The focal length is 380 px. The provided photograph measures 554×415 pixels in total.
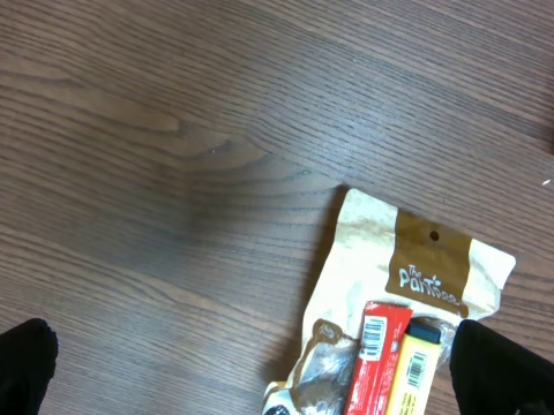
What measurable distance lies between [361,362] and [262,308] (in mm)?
83

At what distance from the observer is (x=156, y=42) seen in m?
0.254

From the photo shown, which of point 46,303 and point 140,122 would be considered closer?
point 140,122

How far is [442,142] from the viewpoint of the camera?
0.286 meters

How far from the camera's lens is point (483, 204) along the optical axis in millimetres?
298

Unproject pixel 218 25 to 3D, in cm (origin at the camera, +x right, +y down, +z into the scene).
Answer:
(-4.0, -12.5, 25.5)

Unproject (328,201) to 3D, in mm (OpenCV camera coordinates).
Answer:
(38, -5, 288)

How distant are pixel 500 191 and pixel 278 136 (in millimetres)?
174

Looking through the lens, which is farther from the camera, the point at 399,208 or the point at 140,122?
the point at 399,208

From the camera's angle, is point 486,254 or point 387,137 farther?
point 486,254

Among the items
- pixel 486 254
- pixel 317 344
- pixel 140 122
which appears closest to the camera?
pixel 140 122

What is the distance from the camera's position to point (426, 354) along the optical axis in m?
0.271

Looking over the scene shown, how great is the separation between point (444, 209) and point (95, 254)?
0.892 feet

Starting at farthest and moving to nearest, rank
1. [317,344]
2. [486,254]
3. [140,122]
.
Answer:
[486,254], [317,344], [140,122]

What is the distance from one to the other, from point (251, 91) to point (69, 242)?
180 mm

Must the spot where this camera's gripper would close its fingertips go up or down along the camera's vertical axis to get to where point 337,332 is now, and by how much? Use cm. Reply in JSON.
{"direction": "down", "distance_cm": 5.9}

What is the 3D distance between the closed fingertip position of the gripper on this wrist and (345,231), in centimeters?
17.9

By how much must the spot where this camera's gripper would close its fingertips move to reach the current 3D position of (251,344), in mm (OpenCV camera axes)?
(-13, 79, 213)

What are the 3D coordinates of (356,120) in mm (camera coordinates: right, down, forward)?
(56, -63, 277)

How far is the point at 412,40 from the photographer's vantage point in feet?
0.881

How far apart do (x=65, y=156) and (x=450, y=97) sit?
0.931ft

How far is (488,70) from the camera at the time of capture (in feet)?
0.911

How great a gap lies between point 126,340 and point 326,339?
162 millimetres

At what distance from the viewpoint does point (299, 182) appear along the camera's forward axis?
0.283 metres

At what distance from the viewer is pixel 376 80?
0.272 m

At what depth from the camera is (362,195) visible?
0.273 meters

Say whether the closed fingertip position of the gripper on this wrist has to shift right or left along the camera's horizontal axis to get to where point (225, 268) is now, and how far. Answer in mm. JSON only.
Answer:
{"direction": "left", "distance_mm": 32}
